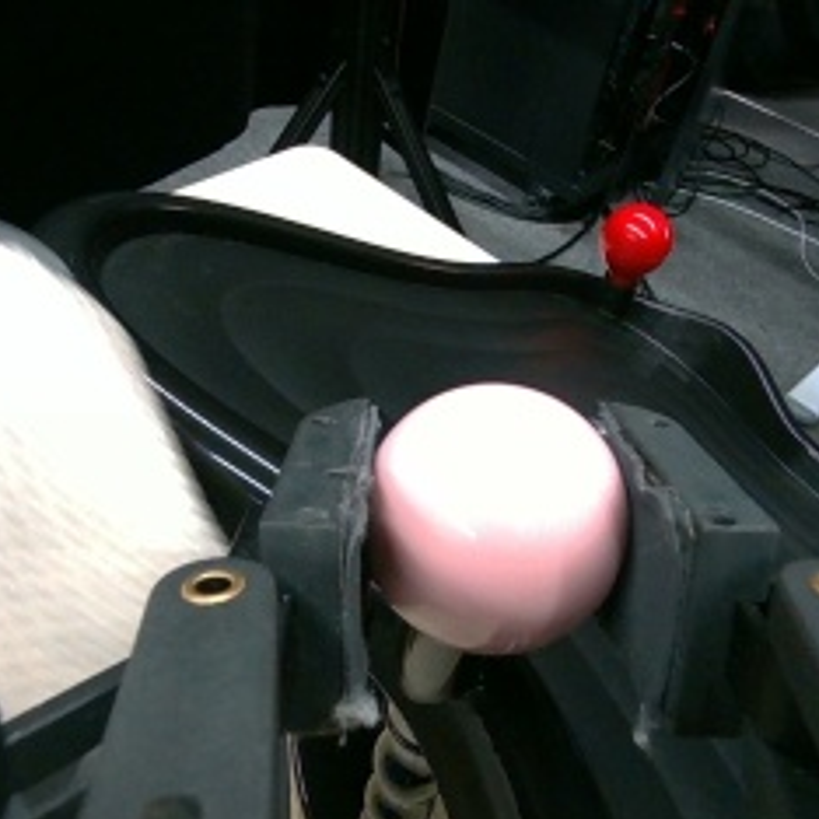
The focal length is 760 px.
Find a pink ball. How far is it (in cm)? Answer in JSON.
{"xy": [498, 516], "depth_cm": 8.4}
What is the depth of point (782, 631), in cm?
6.7
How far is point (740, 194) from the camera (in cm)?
186.5
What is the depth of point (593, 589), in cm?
8.7
